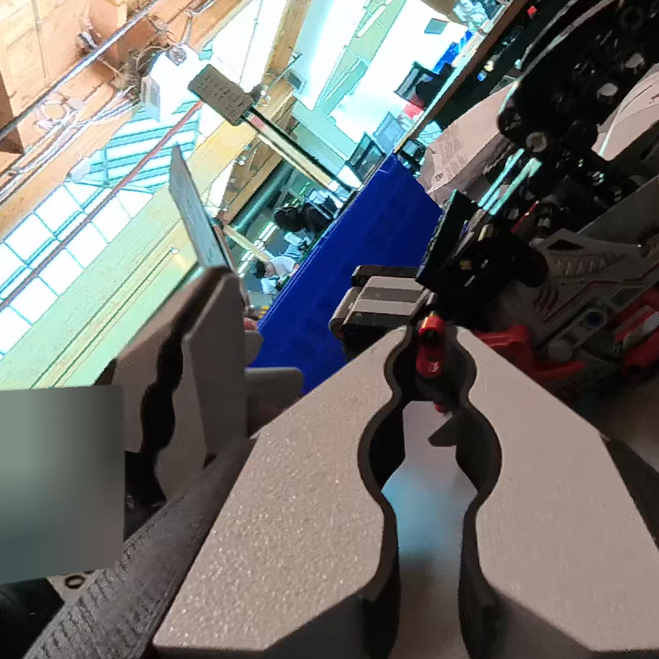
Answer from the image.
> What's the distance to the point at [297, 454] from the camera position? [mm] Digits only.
92
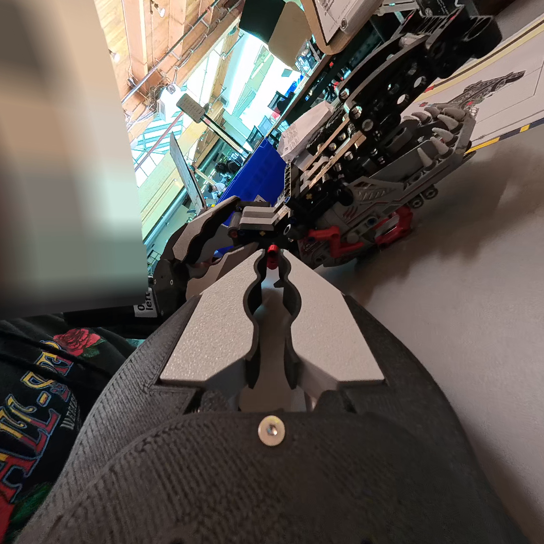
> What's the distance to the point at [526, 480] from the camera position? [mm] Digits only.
67
